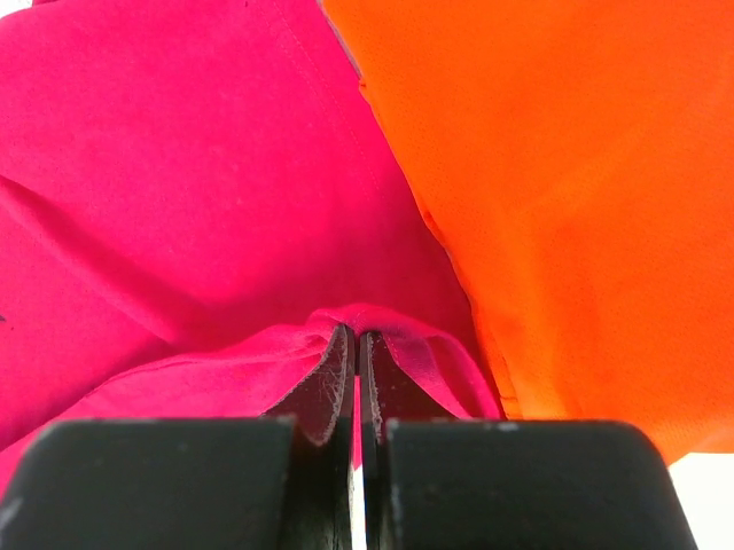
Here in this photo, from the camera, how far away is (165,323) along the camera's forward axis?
0.236m

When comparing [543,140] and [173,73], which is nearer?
[543,140]

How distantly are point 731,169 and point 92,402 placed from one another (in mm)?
319

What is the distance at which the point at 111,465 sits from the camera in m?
0.032

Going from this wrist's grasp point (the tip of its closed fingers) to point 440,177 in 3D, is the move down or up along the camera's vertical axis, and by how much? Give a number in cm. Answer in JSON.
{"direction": "up", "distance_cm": 5.2}

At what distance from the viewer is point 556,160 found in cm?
13.5

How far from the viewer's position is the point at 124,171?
21.7 cm

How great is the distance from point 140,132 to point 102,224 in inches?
2.09

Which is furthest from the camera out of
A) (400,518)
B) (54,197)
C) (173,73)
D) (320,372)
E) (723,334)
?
(54,197)

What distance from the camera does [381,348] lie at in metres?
0.121

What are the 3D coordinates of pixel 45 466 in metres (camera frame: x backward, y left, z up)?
(-0.032, 0.023, -0.014)

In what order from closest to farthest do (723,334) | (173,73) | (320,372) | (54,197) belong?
(320,372)
(723,334)
(173,73)
(54,197)

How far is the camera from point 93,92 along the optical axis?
0.683ft

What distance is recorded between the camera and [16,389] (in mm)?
282

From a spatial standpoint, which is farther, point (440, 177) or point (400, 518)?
point (440, 177)

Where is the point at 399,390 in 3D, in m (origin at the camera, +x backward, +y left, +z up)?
(-0.092, -0.007, -0.023)

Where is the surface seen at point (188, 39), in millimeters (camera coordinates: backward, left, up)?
(-192, 76, 103)

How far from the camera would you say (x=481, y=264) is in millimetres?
147

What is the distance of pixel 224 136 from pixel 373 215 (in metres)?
0.076

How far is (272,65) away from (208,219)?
7.6cm

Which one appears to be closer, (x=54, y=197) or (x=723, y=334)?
(x=723, y=334)

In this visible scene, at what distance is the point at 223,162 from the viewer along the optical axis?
0.674 feet

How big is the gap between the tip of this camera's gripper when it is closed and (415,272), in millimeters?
64

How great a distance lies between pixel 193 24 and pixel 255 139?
5.4 cm

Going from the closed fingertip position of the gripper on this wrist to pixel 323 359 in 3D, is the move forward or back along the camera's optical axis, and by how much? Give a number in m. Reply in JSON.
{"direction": "back", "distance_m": 0.037}

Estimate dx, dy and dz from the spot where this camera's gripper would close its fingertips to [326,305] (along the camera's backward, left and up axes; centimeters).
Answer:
(-7.1, 1.7, 0.6)
